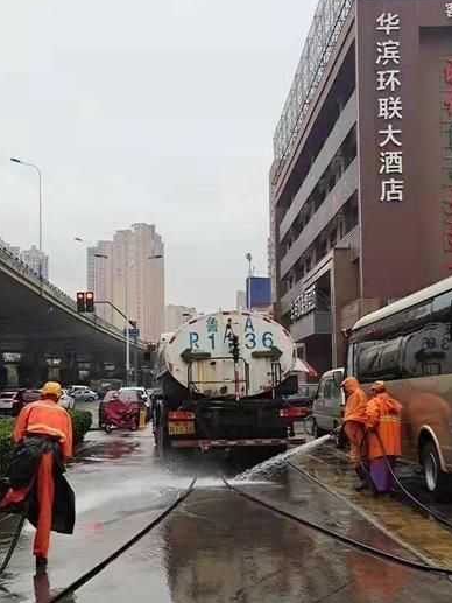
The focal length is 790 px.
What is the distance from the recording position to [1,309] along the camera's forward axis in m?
51.4

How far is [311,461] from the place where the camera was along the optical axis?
650 inches

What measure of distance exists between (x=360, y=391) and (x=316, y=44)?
132 ft

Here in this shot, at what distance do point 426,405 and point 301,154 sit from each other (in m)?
43.3

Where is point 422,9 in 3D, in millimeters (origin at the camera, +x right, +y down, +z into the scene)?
(8578, -12739, 35373)

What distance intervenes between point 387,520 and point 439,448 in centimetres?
133

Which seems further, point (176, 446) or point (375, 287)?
point (375, 287)

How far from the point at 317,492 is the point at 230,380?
4.52 m

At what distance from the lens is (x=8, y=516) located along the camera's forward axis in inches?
376

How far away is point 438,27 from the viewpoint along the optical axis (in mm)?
35249

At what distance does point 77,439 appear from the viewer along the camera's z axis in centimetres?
1999

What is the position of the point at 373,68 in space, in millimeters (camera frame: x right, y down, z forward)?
(6373, -10087, 34853)

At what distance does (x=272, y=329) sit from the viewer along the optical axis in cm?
1624

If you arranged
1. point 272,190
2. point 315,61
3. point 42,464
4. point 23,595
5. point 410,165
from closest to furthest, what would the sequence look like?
point 23,595 → point 42,464 → point 410,165 → point 315,61 → point 272,190

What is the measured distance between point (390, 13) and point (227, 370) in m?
24.9

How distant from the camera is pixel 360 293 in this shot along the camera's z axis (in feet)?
118

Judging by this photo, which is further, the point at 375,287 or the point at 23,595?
the point at 375,287

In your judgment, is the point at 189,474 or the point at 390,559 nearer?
the point at 390,559

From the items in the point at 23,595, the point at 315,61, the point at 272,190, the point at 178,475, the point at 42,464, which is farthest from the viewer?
the point at 272,190

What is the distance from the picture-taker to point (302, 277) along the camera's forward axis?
57041mm

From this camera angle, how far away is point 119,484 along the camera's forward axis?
1265 centimetres

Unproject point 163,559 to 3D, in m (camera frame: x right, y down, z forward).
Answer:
(-0.58, 2.41, 7.30)

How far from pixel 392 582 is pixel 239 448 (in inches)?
462
